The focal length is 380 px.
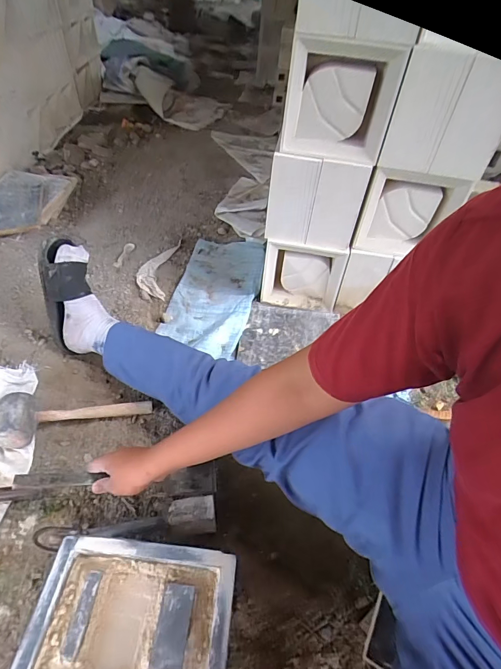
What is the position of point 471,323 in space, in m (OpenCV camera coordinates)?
(0.148, -0.007, 0.255)

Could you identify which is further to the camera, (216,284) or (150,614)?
(216,284)

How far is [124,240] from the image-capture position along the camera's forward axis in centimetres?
125.9

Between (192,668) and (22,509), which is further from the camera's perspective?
(22,509)

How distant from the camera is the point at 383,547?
18.06 inches

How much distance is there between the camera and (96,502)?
69.2 cm

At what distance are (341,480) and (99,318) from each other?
0.63 m

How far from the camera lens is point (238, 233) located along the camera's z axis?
1.38 meters

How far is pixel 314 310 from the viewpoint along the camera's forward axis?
3.466ft

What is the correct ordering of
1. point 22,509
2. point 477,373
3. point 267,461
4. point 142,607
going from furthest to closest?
point 22,509, point 267,461, point 142,607, point 477,373

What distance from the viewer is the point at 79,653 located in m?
0.46

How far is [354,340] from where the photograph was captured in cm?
37.5

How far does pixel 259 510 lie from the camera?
2.319 feet

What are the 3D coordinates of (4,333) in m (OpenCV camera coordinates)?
(-0.616, -0.003, 0.953)

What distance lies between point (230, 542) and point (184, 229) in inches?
40.94

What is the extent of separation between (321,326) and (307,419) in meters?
0.56

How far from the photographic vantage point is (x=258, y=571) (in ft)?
2.07

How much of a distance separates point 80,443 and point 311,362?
0.57 metres

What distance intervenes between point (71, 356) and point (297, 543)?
652 mm

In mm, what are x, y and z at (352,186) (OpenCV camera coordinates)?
(232, -334, 862)

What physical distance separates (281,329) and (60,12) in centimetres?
152.4

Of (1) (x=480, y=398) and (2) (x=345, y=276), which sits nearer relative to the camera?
(1) (x=480, y=398)

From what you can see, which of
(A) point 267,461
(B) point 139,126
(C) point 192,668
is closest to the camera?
(C) point 192,668
